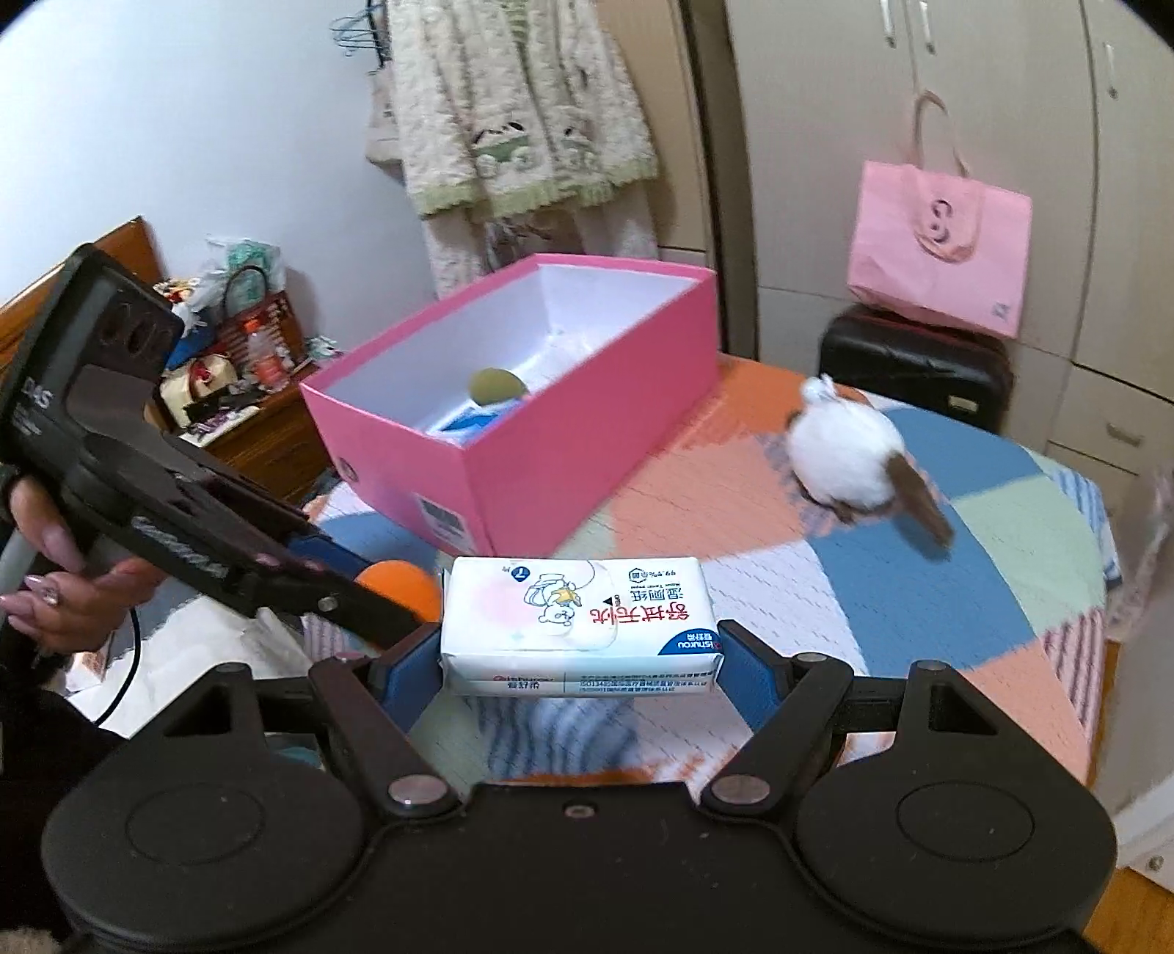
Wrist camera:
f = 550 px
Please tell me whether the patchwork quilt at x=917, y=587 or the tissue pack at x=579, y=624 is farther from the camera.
patchwork quilt
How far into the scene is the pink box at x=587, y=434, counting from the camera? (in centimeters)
33.9
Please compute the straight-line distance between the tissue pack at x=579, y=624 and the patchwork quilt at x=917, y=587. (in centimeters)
24.7
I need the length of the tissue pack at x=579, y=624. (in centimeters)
7.0
